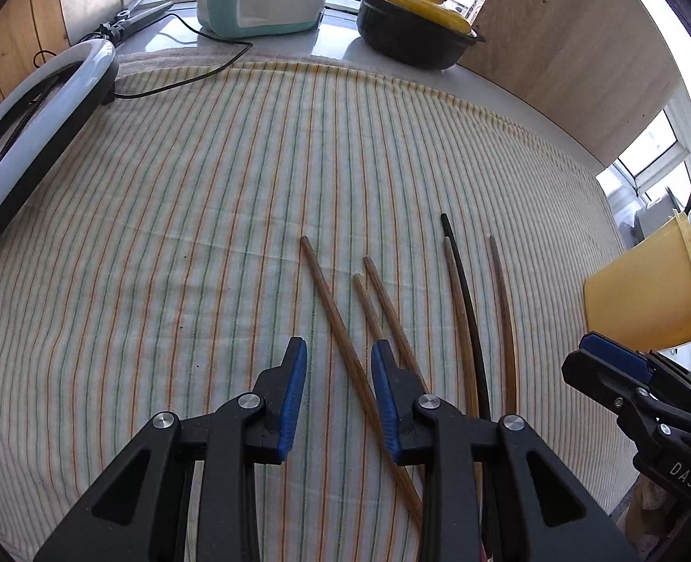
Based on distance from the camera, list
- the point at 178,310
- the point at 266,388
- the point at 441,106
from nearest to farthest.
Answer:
the point at 266,388
the point at 178,310
the point at 441,106

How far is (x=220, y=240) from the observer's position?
0.136m

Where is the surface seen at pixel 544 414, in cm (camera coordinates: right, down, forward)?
(14.6, 9.8, 15.5)

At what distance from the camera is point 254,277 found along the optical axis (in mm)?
135

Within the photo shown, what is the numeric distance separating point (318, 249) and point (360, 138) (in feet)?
0.327

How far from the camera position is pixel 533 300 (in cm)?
18.5

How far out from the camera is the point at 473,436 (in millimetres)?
68

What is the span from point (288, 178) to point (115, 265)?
111 millimetres

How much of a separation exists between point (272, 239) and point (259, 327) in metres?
0.047

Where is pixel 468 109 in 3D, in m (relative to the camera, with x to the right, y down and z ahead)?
(0.141, -0.192, 0.260)

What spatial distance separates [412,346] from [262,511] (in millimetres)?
114

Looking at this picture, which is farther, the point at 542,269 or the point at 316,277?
the point at 542,269

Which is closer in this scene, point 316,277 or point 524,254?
point 316,277

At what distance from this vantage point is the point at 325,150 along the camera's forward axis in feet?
0.579

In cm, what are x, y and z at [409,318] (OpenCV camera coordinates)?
(3.5, 2.0, 15.1)

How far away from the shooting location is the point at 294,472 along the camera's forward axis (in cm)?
10.8

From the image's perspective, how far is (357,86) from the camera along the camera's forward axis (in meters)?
0.218

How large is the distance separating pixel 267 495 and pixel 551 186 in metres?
0.390

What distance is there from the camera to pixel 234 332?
0.404 feet

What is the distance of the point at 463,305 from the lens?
16.0 centimetres

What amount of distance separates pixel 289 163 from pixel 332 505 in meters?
0.192

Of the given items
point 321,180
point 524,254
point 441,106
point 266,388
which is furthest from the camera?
point 441,106

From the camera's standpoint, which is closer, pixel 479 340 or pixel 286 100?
pixel 479 340
